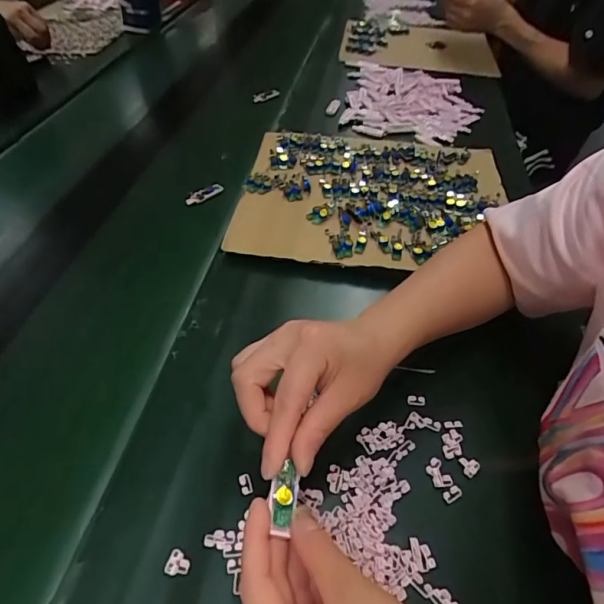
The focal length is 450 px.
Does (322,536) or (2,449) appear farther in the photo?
(2,449)

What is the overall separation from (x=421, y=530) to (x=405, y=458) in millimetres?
82

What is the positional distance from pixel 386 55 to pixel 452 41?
0.21 m

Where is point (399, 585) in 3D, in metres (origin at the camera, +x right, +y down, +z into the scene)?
(0.065, 0.190, 0.301)

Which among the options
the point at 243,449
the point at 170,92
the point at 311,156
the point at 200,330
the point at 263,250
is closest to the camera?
the point at 243,449

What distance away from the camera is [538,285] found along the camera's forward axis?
35.4 cm

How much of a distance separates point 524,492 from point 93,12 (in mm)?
1478

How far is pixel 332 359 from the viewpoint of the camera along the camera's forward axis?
284 mm

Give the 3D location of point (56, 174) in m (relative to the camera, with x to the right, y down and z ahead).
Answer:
(-0.449, -0.232, 0.821)

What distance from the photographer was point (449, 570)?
1.234ft

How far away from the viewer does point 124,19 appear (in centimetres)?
109.7

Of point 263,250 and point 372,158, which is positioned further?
point 372,158

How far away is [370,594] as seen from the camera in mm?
214

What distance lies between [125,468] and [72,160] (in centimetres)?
69.3

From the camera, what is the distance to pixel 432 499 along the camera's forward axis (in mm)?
406

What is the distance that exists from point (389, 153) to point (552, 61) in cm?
54.7

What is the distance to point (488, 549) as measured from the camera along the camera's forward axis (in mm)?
383

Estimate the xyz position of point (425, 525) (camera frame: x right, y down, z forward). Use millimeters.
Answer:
(109, 197, 396)

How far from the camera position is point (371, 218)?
0.56 metres

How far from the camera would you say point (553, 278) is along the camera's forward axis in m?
0.34

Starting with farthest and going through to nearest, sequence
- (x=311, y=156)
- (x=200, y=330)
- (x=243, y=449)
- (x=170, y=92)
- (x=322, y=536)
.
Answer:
(x=170, y=92), (x=311, y=156), (x=200, y=330), (x=243, y=449), (x=322, y=536)

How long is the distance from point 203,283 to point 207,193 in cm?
18.7

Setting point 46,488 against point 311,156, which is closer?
point 46,488
